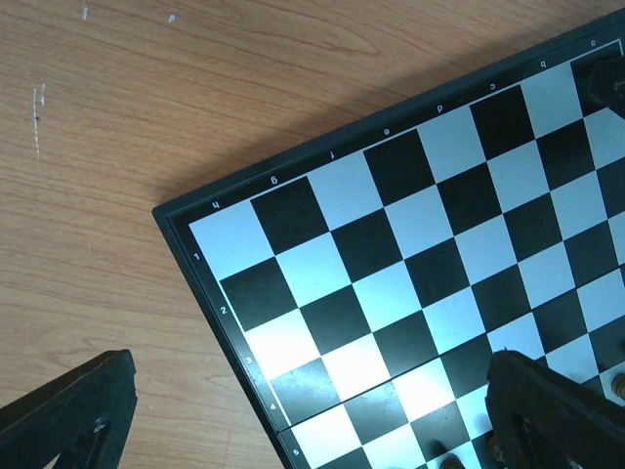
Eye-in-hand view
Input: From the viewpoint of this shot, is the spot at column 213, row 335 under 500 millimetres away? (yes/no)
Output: Yes.
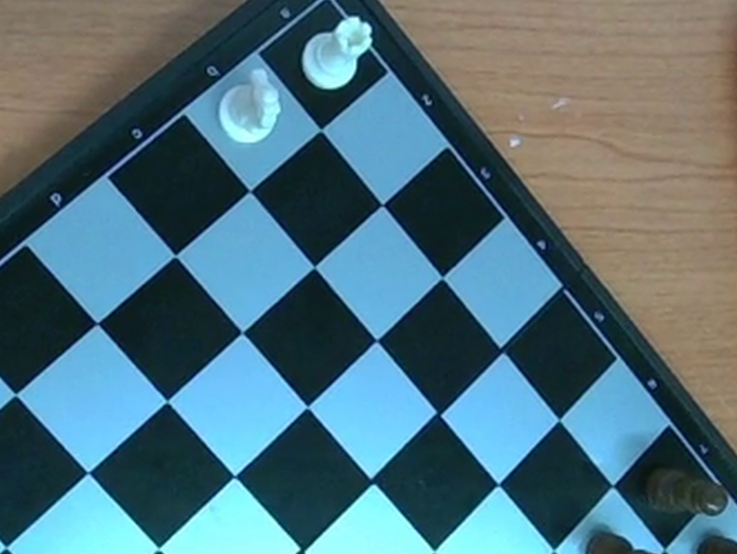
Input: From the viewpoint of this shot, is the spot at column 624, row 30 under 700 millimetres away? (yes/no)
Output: Yes.
